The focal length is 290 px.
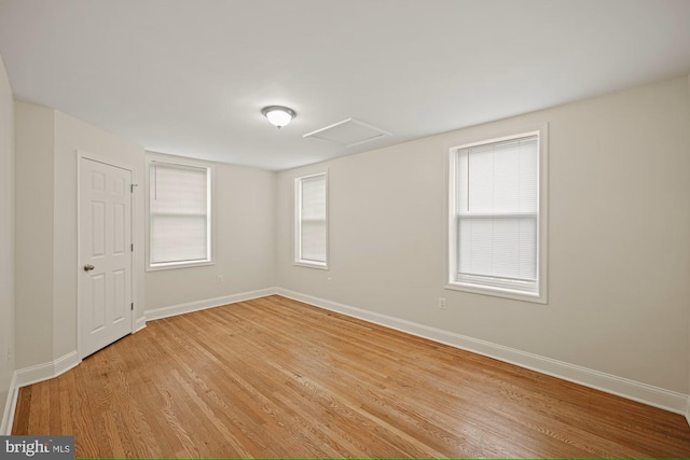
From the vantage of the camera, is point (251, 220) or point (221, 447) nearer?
point (221, 447)

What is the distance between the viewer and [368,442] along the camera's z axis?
1.86 meters

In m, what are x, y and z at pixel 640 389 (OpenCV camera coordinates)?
(2.31, 1.25, 2.29)

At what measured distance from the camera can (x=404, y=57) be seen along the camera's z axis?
1920 millimetres

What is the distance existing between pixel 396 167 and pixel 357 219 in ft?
3.24

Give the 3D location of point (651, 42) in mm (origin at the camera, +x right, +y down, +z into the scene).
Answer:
(1837, -1123, 1754)

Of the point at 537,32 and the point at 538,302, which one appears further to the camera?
the point at 538,302

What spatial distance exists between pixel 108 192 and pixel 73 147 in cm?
58

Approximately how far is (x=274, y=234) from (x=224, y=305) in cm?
163

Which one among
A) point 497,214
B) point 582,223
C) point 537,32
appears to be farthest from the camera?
point 497,214

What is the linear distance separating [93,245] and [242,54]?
2.72m

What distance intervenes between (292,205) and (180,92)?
325cm

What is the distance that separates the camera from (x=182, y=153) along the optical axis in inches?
173

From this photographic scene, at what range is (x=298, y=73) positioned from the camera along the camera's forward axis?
2.12 m

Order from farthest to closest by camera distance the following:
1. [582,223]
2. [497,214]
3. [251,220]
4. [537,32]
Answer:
[251,220] → [497,214] → [582,223] → [537,32]

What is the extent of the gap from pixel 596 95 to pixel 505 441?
2783mm

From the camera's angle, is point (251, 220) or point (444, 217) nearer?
point (444, 217)

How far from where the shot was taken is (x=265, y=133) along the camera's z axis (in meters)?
3.47

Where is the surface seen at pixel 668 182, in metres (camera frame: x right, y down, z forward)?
(2.43, -0.36, 2.20)

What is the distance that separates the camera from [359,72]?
2111mm

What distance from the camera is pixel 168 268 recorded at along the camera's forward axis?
448 centimetres

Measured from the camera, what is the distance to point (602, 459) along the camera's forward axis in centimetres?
172

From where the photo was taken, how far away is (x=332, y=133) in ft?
11.3
